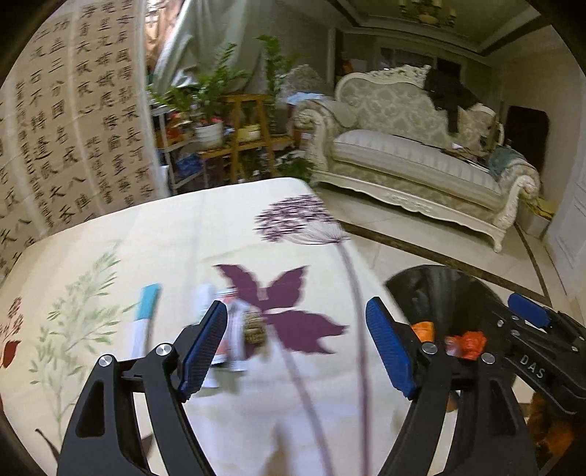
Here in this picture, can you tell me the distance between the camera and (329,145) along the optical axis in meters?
1.439

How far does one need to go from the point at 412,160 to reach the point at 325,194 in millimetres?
704

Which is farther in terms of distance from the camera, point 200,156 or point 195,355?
point 200,156

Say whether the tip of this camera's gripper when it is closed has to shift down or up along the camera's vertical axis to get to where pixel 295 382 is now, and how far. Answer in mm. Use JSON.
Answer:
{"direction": "down", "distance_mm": 66}

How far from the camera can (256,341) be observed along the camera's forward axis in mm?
164

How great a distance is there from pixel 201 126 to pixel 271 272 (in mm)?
1136

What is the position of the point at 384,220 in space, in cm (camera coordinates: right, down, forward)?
(59.5, -17.3, 142.2)

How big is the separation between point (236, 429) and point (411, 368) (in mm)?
129

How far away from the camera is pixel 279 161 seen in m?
1.477

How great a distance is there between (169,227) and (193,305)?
0.156 m

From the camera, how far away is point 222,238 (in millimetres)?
275

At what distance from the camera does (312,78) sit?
2.943m

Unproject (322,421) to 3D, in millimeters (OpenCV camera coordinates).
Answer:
(19, 121, 120)

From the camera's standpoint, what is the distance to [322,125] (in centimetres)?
136.7

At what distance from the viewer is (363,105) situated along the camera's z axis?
1660mm

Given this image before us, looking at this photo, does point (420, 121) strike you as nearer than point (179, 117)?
No

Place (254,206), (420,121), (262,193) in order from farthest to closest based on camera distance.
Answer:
(420,121)
(262,193)
(254,206)

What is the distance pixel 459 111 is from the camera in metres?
1.267

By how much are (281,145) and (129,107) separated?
1985mm

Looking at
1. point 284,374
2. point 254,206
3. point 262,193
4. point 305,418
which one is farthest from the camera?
point 262,193

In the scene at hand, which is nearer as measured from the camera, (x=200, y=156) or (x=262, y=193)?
(x=262, y=193)

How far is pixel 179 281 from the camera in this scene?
0.219 metres

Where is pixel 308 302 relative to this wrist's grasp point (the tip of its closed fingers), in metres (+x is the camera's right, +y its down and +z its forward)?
(0.012, 0.017, 0.071)

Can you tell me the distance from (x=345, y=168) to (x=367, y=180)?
0.175 meters

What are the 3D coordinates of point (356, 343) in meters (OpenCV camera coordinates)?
(0.050, 0.080, 0.168)

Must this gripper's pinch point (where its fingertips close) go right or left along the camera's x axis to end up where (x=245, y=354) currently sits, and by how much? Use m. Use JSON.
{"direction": "left", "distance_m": 0.039}

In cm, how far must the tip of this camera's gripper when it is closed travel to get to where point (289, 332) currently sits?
6.1
